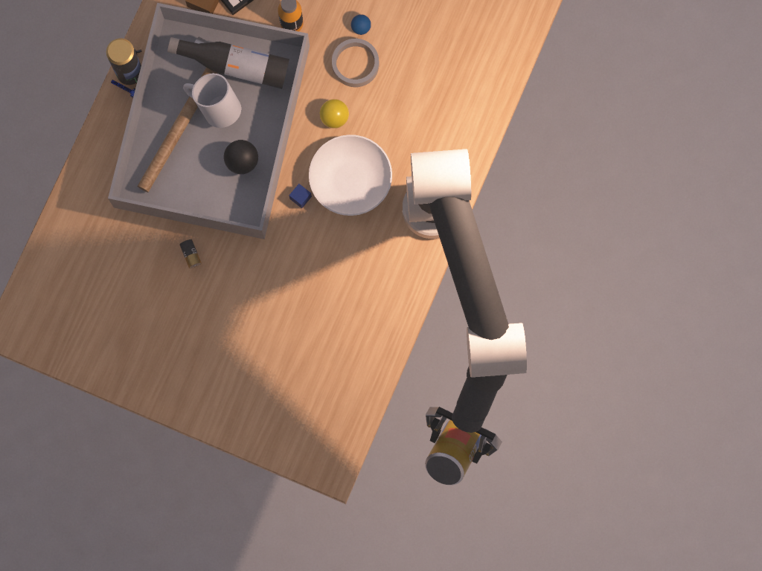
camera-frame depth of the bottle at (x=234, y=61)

3.50 meters or so.

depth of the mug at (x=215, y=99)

3.56 meters or so.

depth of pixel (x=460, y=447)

3.26 meters or so.

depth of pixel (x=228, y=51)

3.50 meters or so.

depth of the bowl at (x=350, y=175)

3.54 meters or so.

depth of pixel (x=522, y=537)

4.29 meters or so.

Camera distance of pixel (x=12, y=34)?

It's about 4.54 meters away.

